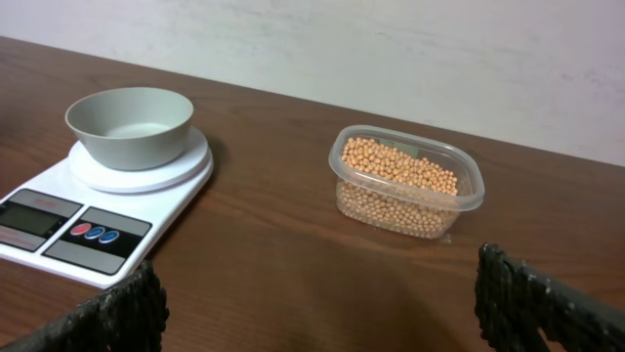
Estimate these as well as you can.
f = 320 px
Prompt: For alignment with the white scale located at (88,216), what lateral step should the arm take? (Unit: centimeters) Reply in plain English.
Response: To line the gripper up with the white scale located at (88,216), it needs to move 21 cm left.

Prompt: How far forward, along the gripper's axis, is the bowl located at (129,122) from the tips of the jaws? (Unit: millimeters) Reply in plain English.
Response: Projected onto the approach axis, the distance from the fingertips to the bowl located at (129,122) comes to 298 mm.

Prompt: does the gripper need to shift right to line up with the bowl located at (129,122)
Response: no

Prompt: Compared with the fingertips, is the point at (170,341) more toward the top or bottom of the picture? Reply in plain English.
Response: The point at (170,341) is closer to the bottom edge than the fingertips.

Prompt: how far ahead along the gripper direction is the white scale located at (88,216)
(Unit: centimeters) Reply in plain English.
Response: The axial distance from the jaws to the white scale located at (88,216) is 17 cm.

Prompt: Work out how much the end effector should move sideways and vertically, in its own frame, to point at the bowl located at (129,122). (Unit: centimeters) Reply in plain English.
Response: In the tool frame, pointing the fingers straight at the bowl located at (129,122) calls for a shift of 22 cm left and 3 cm down.

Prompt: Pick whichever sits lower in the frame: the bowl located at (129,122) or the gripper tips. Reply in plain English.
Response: In the frame, the gripper tips appear lower than the bowl located at (129,122).

